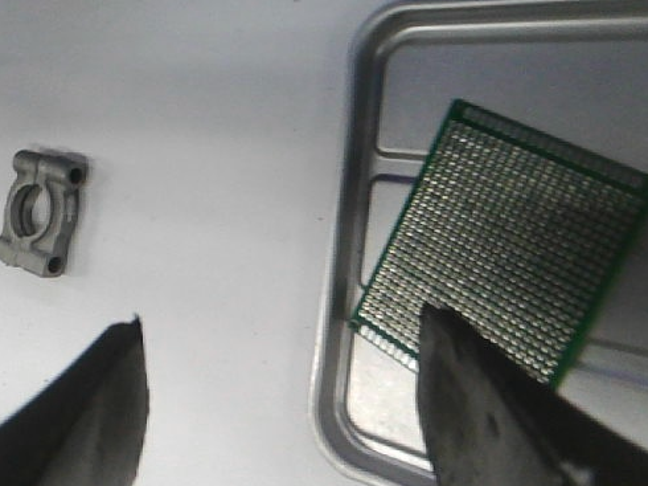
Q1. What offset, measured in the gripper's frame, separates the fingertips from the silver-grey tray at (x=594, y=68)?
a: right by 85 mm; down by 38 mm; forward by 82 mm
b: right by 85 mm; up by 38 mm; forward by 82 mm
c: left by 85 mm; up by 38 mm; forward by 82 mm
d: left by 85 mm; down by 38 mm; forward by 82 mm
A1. b

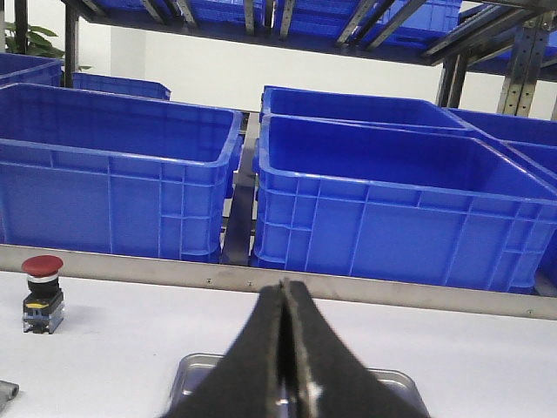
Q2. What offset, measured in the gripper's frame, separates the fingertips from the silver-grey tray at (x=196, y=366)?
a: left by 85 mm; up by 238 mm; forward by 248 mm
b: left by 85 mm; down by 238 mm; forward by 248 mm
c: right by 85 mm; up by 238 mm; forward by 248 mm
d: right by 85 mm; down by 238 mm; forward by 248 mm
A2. b

